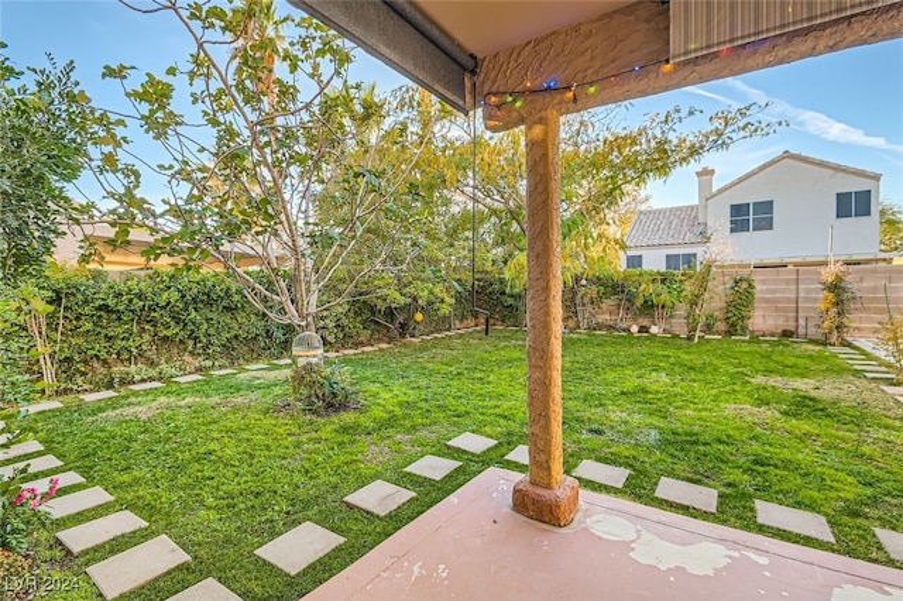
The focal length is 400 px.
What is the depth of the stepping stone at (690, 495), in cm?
228.7
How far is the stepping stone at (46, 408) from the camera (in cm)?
399.4
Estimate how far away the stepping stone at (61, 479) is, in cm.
249.6
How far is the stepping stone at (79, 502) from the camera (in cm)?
225.4
